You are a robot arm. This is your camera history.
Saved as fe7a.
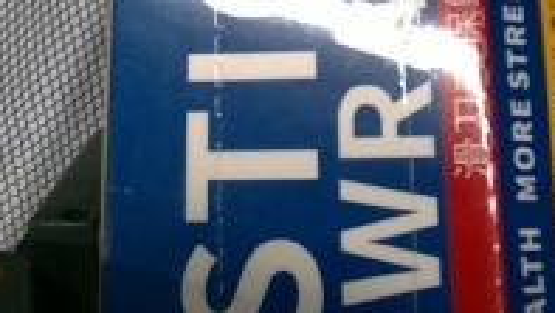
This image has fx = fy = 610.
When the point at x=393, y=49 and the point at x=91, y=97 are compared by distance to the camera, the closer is the point at x=393, y=49.
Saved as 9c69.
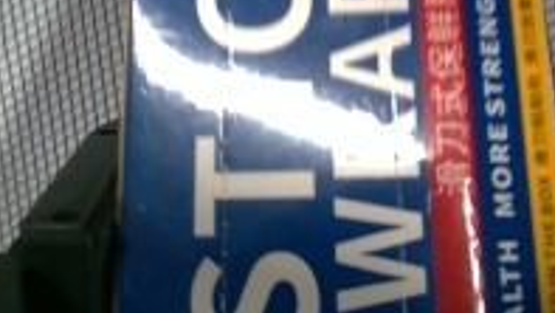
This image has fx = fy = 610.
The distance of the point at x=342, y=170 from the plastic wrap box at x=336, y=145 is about 3 mm.
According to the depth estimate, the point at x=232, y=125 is 73 mm from the camera.
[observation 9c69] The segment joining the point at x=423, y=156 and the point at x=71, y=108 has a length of 141 mm.
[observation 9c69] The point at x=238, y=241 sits 72 mm from the camera.
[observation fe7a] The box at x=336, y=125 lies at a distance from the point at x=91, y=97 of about 161 mm.
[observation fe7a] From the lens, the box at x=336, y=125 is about 67 mm away.
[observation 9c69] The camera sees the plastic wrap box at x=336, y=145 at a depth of 72 mm.
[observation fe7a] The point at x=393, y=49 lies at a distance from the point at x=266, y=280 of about 29 mm.
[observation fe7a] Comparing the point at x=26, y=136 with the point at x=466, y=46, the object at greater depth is the point at x=26, y=136.
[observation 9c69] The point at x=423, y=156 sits 72 mm from the camera.
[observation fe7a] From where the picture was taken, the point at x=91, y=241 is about 72 mm away.
